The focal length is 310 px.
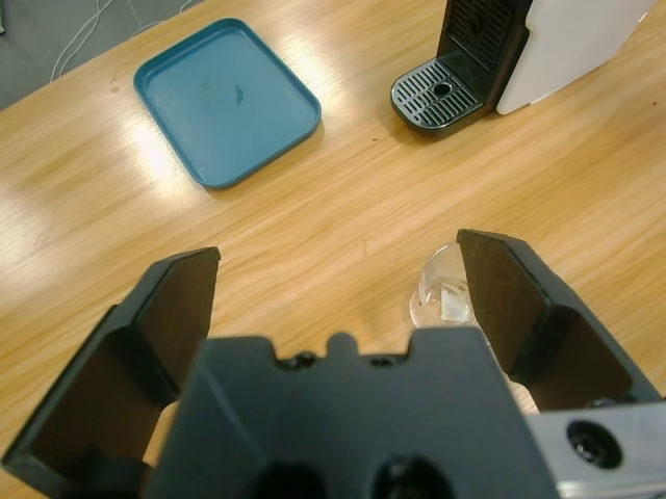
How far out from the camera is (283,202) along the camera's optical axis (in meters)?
0.340

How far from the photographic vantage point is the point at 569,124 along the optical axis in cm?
33.6

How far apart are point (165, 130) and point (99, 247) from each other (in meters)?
0.161

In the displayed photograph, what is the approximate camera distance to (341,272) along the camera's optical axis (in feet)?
1.016

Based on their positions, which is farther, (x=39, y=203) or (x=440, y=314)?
(x=39, y=203)

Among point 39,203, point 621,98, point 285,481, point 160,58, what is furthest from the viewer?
point 160,58

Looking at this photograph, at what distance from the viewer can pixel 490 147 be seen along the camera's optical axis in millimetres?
336

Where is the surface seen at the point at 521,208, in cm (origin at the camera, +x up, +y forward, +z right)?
(6.2, 31.2, 18.4)

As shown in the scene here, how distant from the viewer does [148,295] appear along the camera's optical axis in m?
0.079

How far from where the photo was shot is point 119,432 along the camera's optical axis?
69 millimetres

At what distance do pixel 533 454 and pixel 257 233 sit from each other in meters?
0.319

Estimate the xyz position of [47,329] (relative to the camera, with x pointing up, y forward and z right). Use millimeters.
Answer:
(-63, 320, -309)

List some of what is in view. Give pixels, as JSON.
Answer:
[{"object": "glass", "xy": [446, 297]}]

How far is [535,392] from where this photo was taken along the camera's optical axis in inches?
3.32

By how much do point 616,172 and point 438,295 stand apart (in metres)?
0.231

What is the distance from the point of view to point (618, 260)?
288 mm

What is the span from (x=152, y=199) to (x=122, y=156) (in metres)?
0.081

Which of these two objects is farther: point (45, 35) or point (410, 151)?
point (45, 35)
